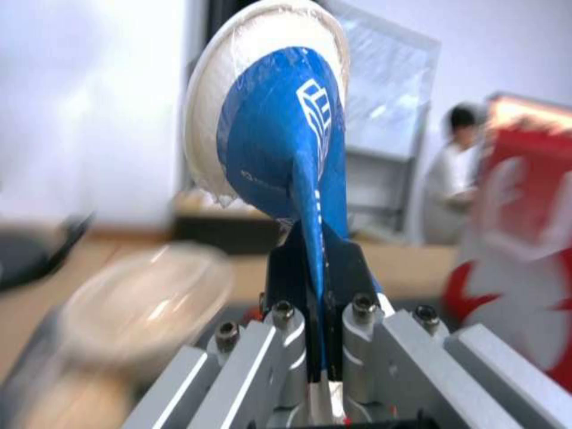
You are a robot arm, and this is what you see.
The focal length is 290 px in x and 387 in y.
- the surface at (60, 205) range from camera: 23 inches
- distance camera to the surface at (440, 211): 83 inches
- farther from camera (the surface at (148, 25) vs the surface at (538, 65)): The surface at (538, 65)
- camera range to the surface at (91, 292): 13 inches
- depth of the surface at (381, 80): 107 inches
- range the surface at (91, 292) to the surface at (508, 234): 24 inches
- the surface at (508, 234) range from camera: 19 inches
